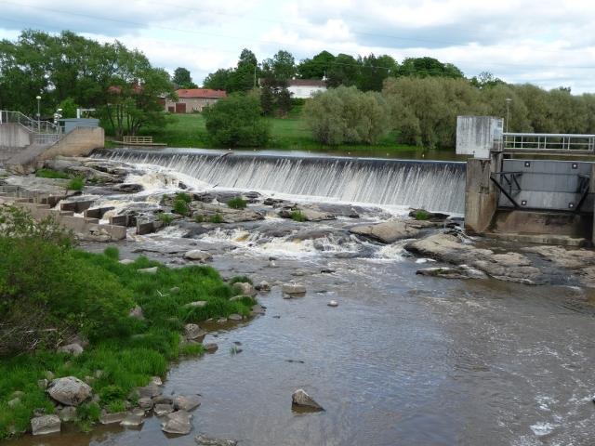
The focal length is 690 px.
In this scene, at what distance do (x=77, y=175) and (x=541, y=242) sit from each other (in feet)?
89.0

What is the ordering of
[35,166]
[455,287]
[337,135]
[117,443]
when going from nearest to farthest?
[117,443] → [455,287] → [35,166] → [337,135]

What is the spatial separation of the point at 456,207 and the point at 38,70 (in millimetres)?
48536

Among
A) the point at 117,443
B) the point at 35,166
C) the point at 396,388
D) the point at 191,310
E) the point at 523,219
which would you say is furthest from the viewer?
the point at 35,166

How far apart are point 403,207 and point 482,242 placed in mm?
6850

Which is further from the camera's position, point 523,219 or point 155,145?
point 155,145

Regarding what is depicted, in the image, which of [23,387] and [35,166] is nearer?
[23,387]

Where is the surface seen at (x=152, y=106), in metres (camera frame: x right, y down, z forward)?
(-14.07, -11.28, 66.50)

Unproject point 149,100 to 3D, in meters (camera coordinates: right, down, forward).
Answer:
(-14.24, -11.74, 66.06)

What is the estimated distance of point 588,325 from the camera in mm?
17266

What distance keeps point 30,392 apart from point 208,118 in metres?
55.4

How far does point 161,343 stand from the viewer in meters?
14.6

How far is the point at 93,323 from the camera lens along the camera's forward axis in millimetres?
13656

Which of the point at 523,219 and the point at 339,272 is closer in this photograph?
the point at 339,272

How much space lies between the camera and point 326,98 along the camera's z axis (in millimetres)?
63031

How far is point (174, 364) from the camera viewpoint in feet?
46.6

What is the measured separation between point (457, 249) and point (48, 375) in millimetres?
15715

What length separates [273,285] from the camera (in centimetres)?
2056

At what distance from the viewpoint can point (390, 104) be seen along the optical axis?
62750 mm

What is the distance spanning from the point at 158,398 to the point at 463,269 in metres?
12.9

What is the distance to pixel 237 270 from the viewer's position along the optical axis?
2233cm

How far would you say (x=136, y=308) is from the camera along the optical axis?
1622 centimetres

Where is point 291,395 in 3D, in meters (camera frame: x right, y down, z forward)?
(-0.11, 3.23, 12.88)
